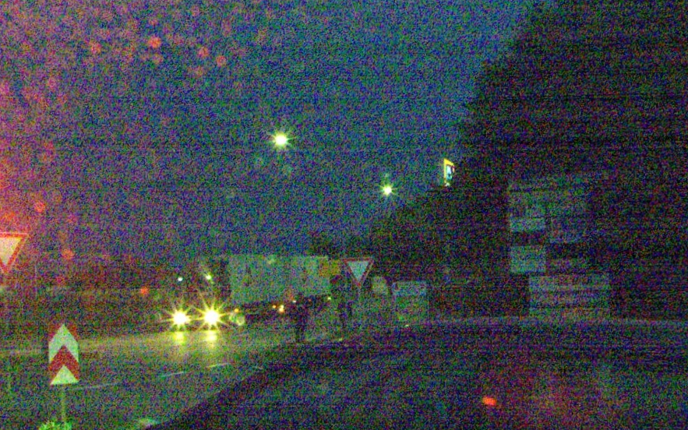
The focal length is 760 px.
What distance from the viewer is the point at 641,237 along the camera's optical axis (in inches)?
832

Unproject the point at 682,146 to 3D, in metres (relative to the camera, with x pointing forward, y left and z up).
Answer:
(21.62, -9.08, 1.71)

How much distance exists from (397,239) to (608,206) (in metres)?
32.5

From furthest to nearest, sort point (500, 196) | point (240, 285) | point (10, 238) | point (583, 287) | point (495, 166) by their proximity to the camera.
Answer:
point (240, 285)
point (500, 196)
point (495, 166)
point (583, 287)
point (10, 238)

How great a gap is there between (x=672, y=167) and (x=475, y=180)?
698 cm

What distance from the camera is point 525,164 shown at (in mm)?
25989

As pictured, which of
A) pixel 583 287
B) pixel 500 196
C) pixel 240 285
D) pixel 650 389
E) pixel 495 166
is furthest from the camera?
pixel 240 285

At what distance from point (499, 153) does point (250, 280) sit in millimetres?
21201

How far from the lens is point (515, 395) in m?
2.30

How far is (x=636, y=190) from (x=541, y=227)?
14.9 ft

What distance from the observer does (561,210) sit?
25515mm

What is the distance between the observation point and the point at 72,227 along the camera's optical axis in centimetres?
1397

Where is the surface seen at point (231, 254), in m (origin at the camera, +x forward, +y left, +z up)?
(43.32, 6.43, -2.17)

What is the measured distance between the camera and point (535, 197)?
85.0 ft

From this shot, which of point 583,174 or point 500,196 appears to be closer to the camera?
point 583,174

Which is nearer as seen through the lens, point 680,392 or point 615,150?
point 680,392

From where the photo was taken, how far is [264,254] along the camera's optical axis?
47504 millimetres

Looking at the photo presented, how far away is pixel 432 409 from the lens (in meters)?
2.82

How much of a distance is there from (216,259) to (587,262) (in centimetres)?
2398

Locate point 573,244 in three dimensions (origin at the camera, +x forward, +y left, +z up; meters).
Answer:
(26.96, -7.85, -1.06)

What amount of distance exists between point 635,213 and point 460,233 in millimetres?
9179

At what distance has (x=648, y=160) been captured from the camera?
24232 millimetres

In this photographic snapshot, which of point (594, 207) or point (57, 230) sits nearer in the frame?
point (57, 230)
